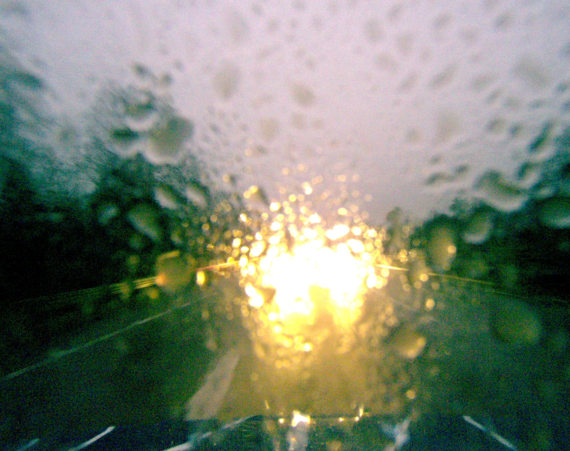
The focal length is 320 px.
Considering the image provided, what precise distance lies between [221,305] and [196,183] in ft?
199

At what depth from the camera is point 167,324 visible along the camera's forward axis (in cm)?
768

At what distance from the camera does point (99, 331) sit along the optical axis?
7.25 meters

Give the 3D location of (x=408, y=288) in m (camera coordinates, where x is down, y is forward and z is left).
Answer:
(2.55, 12.51, -5.00)

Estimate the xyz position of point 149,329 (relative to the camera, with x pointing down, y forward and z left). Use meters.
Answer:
(2.38, 7.31, 3.08)

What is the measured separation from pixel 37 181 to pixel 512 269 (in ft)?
97.2

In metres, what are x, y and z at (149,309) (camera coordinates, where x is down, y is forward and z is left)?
(2.61, 9.96, 4.17)

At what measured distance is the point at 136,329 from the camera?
7.31 meters

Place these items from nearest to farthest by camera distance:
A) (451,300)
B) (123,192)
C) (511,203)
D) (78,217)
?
(451,300) < (511,203) < (123,192) < (78,217)

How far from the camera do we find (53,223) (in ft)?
132

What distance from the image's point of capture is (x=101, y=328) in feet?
25.1

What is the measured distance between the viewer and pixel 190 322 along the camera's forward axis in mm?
7806

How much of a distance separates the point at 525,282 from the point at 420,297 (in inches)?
167

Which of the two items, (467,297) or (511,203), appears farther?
(511,203)

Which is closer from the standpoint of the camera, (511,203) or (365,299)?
(365,299)

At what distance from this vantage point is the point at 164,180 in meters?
27.7

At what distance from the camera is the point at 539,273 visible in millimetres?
10095

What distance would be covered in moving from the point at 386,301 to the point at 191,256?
30.3 metres

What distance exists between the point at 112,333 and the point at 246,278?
1228cm

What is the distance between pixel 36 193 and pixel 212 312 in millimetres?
20536

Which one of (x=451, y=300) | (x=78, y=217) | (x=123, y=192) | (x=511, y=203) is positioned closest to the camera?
(x=451, y=300)

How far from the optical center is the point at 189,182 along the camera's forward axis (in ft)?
224

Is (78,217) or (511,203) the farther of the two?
(78,217)
